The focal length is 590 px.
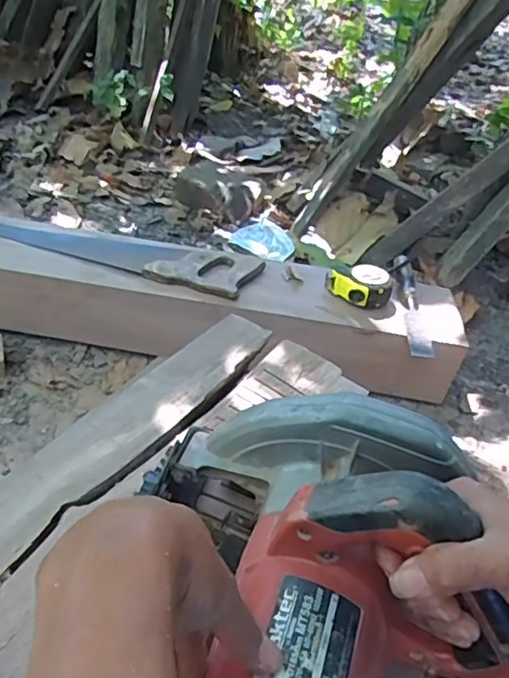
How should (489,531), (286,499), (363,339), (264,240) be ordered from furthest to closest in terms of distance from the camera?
(264,240)
(363,339)
(286,499)
(489,531)

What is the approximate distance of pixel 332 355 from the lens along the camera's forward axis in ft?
3.320

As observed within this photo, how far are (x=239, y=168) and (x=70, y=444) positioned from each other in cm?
131.7

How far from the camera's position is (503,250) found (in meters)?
1.462

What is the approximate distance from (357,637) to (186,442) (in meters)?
0.184

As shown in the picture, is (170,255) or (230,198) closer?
(170,255)

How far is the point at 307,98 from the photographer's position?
2.206 meters

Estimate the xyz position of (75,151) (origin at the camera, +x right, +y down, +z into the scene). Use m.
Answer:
(-0.505, -0.531, 1.641)

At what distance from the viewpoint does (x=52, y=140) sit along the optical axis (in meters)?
1.723

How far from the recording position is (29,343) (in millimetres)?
1057

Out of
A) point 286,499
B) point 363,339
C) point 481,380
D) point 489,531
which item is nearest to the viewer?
point 489,531

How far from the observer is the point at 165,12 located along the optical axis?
1848 mm

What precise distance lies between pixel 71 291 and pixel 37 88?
1352 millimetres

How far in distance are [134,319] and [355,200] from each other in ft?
2.299

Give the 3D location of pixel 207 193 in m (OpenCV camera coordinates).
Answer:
(-0.119, -0.366, 1.472)

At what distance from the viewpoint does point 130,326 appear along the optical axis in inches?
40.27

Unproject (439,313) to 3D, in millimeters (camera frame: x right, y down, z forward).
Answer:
(315, -45, 1012)

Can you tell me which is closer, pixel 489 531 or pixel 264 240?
pixel 489 531

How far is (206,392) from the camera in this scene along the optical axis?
1.821ft

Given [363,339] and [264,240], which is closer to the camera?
[363,339]

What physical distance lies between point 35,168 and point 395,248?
95.5 cm

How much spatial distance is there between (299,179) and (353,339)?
0.794m

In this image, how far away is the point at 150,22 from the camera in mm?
1838
